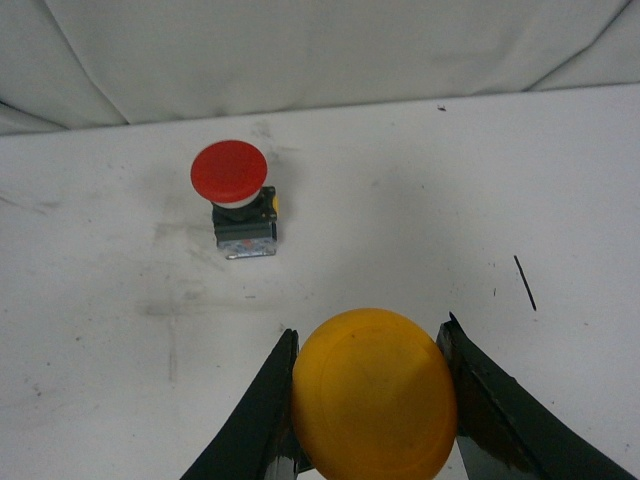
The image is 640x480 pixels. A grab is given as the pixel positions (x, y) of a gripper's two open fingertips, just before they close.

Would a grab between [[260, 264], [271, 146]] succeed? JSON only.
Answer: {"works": true}

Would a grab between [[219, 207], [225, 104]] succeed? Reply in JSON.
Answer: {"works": false, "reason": "finger_hits_object"}

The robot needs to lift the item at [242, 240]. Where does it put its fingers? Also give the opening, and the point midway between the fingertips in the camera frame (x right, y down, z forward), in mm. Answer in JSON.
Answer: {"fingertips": [[185, 215], [289, 185]], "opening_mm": 60, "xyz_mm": [-46, -25, 224]}

